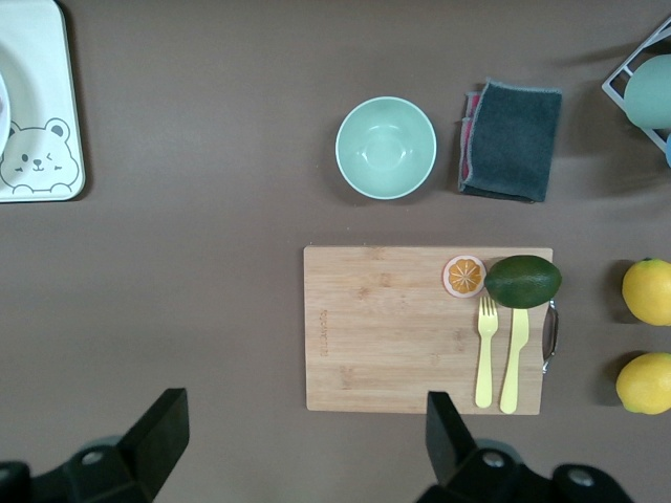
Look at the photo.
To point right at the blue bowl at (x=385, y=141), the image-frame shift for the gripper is up.
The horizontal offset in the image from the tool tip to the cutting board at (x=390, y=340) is nine centimetres to the right.
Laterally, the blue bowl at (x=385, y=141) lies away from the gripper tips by eight centimetres to the right.
